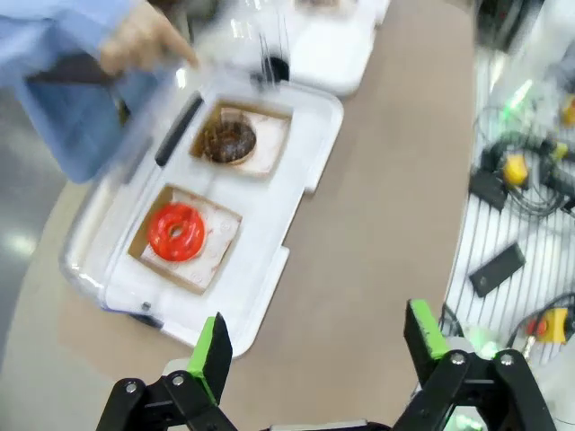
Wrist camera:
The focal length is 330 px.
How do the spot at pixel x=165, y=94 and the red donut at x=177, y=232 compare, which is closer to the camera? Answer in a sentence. From the camera's viewpoint, the closer of the spot at pixel x=165, y=94 and the red donut at x=177, y=232 is the spot at pixel x=165, y=94.
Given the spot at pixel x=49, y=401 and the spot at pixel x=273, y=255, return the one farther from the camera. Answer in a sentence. In terms of distance to the camera, between the spot at pixel x=49, y=401 and the spot at pixel x=273, y=255 the larger belongs to the spot at pixel x=49, y=401.
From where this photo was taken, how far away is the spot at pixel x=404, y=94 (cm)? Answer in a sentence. From the lens, the spot at pixel x=404, y=94 is about 56.6 cm away.
